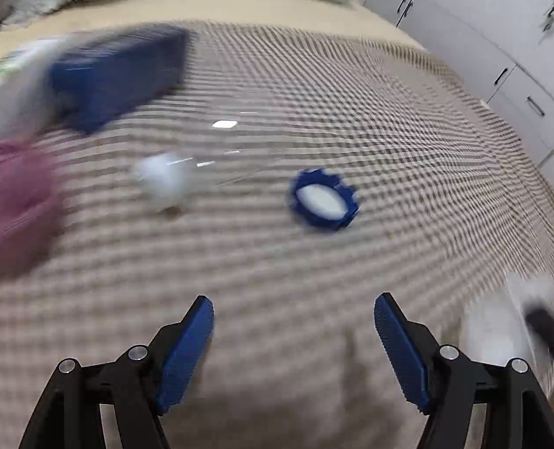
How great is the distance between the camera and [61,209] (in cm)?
14.0

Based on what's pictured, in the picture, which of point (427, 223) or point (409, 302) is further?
point (427, 223)

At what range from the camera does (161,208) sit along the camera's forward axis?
16.4 centimetres

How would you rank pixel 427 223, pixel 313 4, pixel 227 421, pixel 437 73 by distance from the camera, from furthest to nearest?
pixel 313 4 → pixel 437 73 → pixel 427 223 → pixel 227 421

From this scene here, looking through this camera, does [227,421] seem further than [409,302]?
No

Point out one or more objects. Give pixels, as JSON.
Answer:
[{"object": "cupboard doors", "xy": [493, 15]}]

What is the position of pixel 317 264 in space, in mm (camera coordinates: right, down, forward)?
(27, 27, 175)

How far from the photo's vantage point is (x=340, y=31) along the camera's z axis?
0.554m

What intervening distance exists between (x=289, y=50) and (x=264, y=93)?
17.7 centimetres

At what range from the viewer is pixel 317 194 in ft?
0.690

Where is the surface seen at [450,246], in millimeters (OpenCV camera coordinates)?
(169, 21, 224)

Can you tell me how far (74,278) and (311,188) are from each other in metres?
0.181

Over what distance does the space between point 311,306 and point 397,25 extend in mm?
1981

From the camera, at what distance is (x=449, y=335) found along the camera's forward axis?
0.169 m

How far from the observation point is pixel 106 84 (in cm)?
15.1

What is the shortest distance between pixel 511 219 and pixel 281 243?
38.4cm

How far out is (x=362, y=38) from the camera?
545 mm

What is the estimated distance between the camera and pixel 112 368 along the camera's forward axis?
0.064 metres
